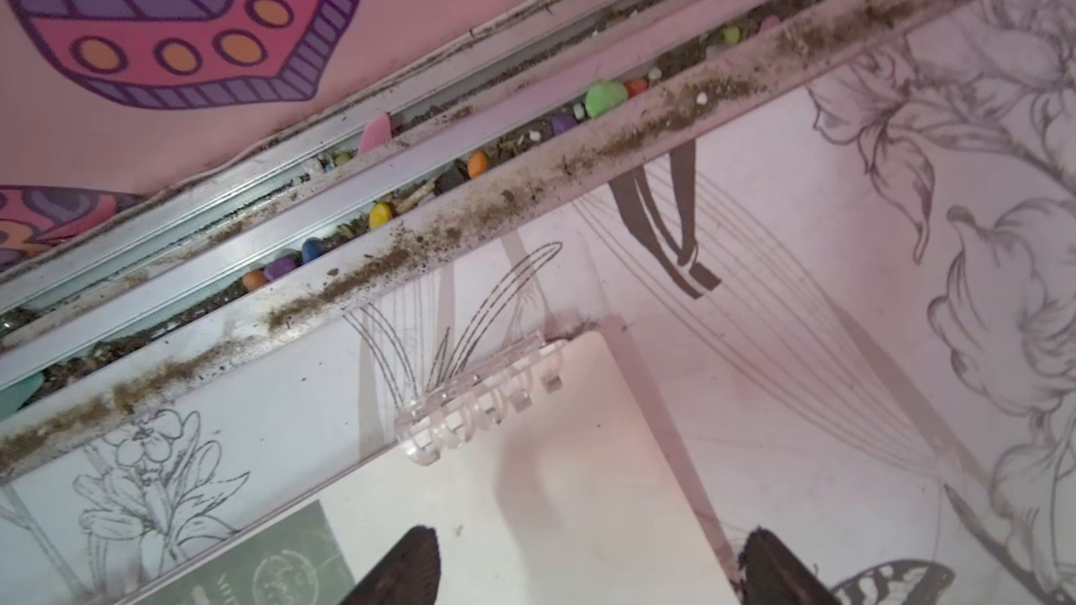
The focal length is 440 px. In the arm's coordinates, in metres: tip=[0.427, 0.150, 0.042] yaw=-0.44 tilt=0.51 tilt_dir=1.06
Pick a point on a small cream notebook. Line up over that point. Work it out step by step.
Small cream notebook: at (585, 602)
Where the gripper would land: (591, 508)
Error right in the picture ~ -0.001 m
Error up in the picture ~ -0.025 m
Picture right, in the arm's axes = (cos(yaw), sin(yaw)) = (cos(-0.44), sin(-0.44)) = (0.905, -0.426)
Picture up, in the arm's axes = (-sin(yaw), cos(yaw)) = (0.426, 0.905)
Move = error right * picture right + error up * picture up = -0.001 * (0.905, -0.426) + (-0.025) * (0.426, 0.905) = (-0.012, -0.022) m
Target = tip + move = (0.427, 0.150) + (-0.012, -0.022) = (0.415, 0.128) m
Length of the move = sqrt((-0.012)**2 + (-0.022)**2) = 0.025 m
Lined up to begin with (within 0.02 m)? 0.025 >= 0.02, so no
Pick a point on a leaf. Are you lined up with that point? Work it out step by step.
Leaf: at (116, 526)
Where the gripper would land: (591, 508)
Error right in the picture ~ -0.135 m
Error up in the picture ~ -0.006 m
Picture right, in the arm's axes = (cos(yaw), sin(yaw)) = (cos(-0.44), sin(-0.44)) = (0.905, -0.426)
Picture up, in the arm's axes = (-sin(yaw), cos(yaw)) = (0.426, 0.905)
Move = error right * picture right + error up * picture up = -0.135 * (0.905, -0.426) + (-0.006) * (0.426, 0.905) = (-0.125, 0.052) m
Target = tip + move = (0.427, 0.150) + (-0.125, 0.052) = (0.302, 0.202) m
Length of the move = sqrt((-0.125)**2 + 0.052**2) = 0.135 m
Lined up (within 0.02 m)? 0.135 >= 0.02, so no
